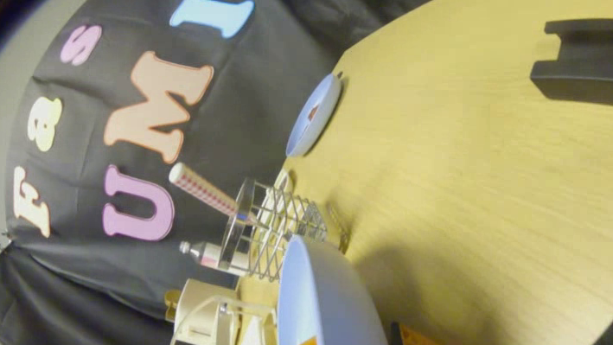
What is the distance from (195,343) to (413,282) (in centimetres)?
64.8

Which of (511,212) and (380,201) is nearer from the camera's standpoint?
(511,212)

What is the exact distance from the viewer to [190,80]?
34.07 inches

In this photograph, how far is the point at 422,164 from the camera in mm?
199

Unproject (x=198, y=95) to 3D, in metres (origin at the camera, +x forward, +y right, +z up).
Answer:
(0.885, -0.376, 0.306)

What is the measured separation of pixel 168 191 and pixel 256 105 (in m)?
0.460

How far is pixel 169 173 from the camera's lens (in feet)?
3.072

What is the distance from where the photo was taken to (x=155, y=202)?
3.113 ft

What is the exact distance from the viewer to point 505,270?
9.7 centimetres

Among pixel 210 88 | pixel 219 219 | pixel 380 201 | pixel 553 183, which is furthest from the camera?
pixel 219 219

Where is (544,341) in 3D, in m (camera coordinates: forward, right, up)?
(0.059, 0.088, -0.072)

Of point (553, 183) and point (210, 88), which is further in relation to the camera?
point (210, 88)

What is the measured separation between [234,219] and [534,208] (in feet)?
0.630

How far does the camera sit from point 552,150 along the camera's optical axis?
0.099 meters

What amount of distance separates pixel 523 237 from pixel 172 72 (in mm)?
1043

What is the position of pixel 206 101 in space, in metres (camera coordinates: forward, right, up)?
(0.895, -0.347, 0.281)

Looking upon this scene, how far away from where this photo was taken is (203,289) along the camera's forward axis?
65.9 centimetres

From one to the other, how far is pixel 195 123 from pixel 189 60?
26.0cm

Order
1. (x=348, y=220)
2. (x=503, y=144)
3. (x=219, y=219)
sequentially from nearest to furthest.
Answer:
(x=503, y=144), (x=348, y=220), (x=219, y=219)

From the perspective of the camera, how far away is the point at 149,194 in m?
0.938

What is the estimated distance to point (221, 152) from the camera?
3.112 ft

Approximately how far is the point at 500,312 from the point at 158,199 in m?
1.074

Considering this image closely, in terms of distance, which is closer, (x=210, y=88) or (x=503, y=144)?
(x=503, y=144)
